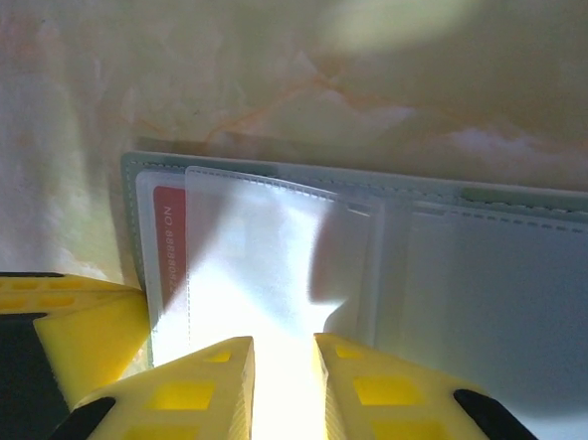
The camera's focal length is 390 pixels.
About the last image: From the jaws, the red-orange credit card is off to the left as seen in the photo.
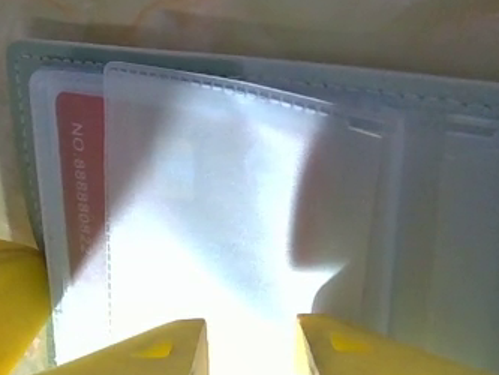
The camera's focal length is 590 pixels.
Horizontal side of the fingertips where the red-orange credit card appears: left
